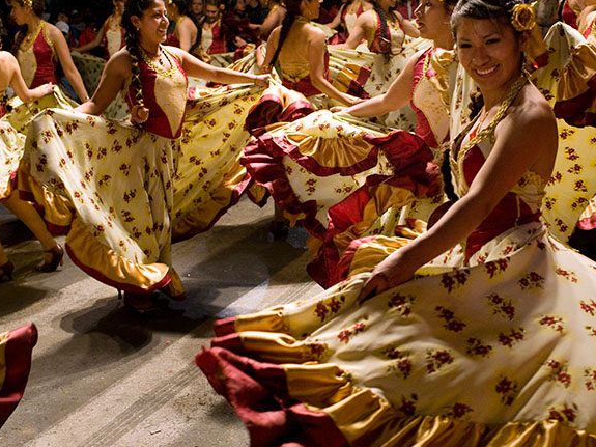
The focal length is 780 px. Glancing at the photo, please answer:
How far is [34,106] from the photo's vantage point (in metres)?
6.59

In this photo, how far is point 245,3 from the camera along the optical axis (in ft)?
40.1

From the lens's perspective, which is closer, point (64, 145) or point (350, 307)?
point (350, 307)

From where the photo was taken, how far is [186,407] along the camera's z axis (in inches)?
140

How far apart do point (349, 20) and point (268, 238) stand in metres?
4.44

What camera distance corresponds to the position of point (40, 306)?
499 cm

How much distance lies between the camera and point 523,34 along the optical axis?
2.31 meters

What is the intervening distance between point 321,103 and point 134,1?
1.93 metres

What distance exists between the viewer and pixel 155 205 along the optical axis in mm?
4700

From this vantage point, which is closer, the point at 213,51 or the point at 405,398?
the point at 405,398

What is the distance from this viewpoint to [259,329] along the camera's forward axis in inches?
87.2

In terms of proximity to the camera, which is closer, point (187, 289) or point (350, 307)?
point (350, 307)

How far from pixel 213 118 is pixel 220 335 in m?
3.38

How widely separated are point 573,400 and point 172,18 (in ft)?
25.3

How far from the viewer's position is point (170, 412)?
11.6 feet

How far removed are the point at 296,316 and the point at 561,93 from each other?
2.02 m

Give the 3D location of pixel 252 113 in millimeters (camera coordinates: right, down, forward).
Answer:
(-274, -661, 4713)

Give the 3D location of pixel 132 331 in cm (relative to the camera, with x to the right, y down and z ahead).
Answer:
(-94, 61, 446)

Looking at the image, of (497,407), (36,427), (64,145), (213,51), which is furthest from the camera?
(213,51)

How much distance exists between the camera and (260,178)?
3.98m

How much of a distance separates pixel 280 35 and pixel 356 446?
4319 millimetres

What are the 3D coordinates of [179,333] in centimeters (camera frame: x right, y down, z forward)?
(-66, 61, 440)

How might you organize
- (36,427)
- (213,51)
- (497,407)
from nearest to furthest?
(497,407) → (36,427) → (213,51)
